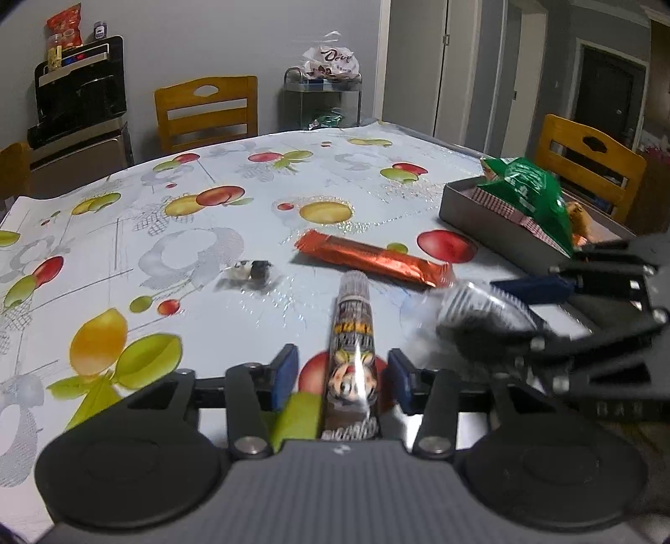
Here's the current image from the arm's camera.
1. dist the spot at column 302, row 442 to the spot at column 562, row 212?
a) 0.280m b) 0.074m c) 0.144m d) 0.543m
a
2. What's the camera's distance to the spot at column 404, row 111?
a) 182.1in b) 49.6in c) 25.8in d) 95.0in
d
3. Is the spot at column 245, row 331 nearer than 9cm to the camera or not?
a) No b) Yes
a
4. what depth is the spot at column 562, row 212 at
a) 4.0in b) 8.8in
b
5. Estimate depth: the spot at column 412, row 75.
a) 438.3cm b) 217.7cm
b
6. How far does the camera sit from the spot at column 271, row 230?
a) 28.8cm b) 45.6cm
a
